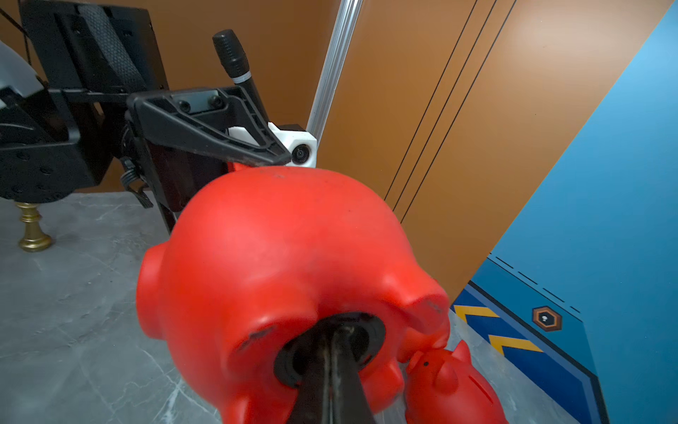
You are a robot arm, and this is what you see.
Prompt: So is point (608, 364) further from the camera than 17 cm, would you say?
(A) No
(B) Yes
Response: (B)

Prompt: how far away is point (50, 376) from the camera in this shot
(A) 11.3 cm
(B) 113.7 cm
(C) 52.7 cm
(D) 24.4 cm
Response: (D)

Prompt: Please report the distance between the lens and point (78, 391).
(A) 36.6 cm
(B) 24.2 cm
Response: (B)

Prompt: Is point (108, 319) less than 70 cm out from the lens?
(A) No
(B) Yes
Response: (B)

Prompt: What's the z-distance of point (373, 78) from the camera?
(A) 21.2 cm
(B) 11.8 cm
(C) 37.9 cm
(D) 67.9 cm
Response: (D)

